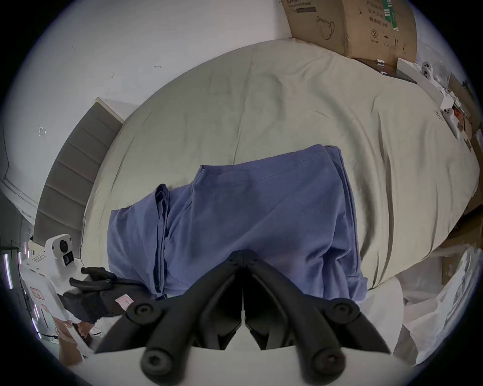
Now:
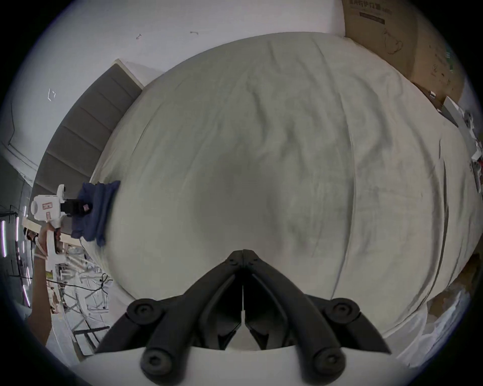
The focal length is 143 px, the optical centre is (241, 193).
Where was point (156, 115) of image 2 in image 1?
[130, 147]
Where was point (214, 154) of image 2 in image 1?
[157, 169]
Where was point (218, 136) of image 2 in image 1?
[160, 156]
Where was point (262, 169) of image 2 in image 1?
[178, 172]
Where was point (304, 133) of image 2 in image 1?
[207, 140]
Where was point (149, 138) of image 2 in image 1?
[125, 166]
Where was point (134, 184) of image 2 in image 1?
[115, 200]
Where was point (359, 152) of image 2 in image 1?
[246, 139]
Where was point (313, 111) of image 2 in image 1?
[219, 121]
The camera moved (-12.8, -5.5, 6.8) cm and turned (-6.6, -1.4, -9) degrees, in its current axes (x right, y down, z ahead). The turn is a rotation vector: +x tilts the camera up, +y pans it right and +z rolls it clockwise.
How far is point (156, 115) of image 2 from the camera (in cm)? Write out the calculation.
Same point in image 1: (130, 147)
Lens distortion: too large to triangulate
Depth: about 35.0 cm
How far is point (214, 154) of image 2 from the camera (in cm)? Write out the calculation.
Same point in image 1: (157, 169)
Lens distortion: too large to triangulate
Depth: about 21.1 cm
